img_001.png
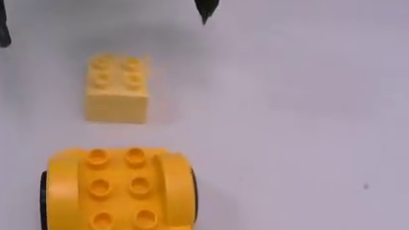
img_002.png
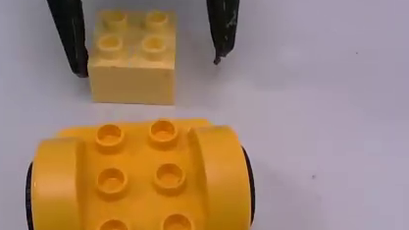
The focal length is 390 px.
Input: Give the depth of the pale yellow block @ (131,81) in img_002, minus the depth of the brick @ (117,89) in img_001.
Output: -5.4 centimetres.
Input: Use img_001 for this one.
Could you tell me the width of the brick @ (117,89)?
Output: 3.3 centimetres.
